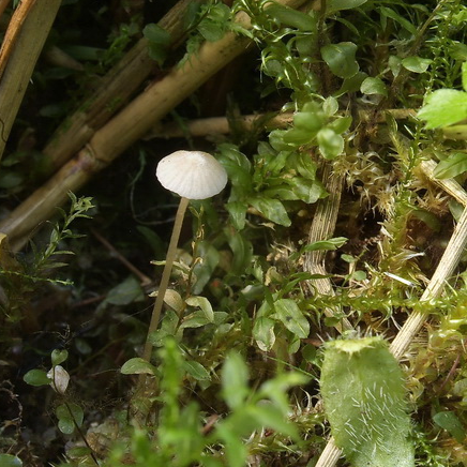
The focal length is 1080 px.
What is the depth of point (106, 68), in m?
0.188
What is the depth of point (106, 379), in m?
0.183
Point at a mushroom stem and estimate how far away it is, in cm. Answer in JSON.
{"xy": [165, 275], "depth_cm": 17.1}
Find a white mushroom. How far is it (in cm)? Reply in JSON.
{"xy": [189, 187], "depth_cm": 16.2}
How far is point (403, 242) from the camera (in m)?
0.166
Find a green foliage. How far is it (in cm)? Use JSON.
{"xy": [374, 433], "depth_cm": 15.1}
